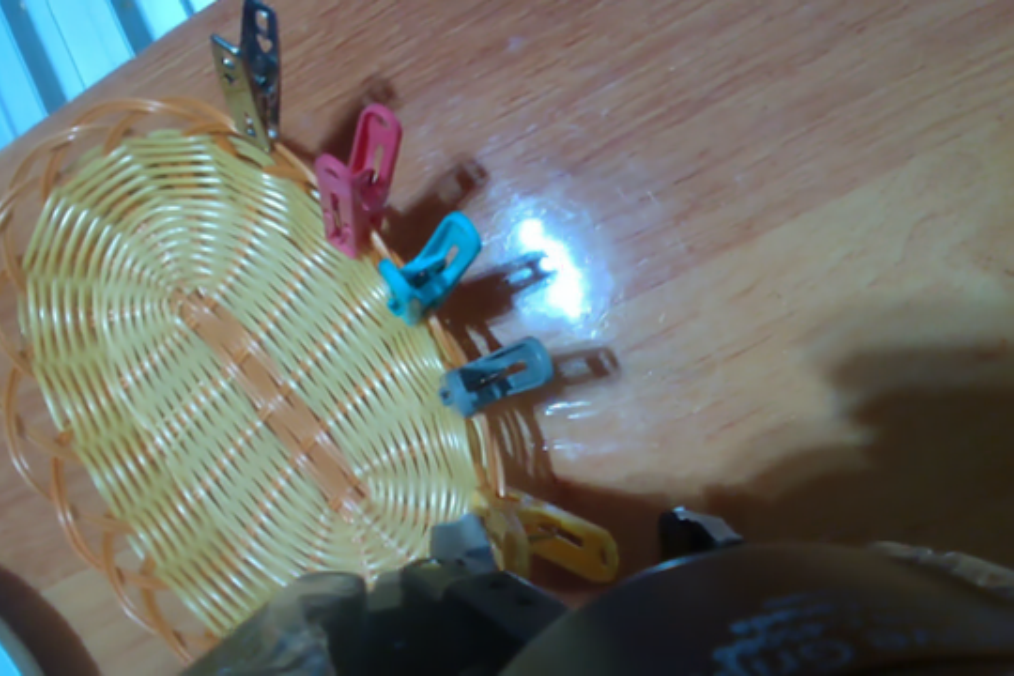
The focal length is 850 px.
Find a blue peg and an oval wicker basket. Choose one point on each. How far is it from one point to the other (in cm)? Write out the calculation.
Blue peg: at (444, 256), depth ≈ 23.3 cm
Oval wicker basket: at (211, 348), depth ≈ 30.6 cm
Difference in the image plane ≈ 8.6 cm
Depth difference = 30.6 − 23.3 = 7.3 cm
Distance = √(difference in the image plane² + depth difference²) = √(8.6² + 7.3²) = 11.3 cm
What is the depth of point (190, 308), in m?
0.306
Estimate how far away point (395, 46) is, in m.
0.294
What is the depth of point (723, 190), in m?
0.265
